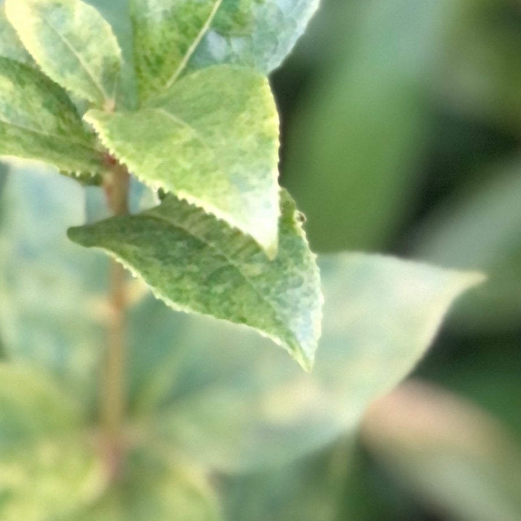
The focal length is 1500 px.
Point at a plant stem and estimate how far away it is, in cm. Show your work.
Location: (114, 331)
Opposite edges: (111, 477), (117, 163)
Size in pixels = √((117 − 111)² + (477 − 163)²) = 314 px
Actual size ≈ 5.4 cm
Depth = focal length × actual size ÷ size in pixels = 1500 × 5.4 ÷ 314 = 25.8 cm
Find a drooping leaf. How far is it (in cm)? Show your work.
Location: (269, 389)
Opposite edges: (135, 420), (477, 280)
Size in pixels = √((477 − 135)² + (420 − 280)²) = 370 px
Actual size ≈ 6.5 cm
Depth = focal length × actual size ÷ size in pixels = 1500 × 6.5 ÷ 370 = 26.4 cm
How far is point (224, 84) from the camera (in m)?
0.20
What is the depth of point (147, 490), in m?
0.27
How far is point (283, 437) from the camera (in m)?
0.27
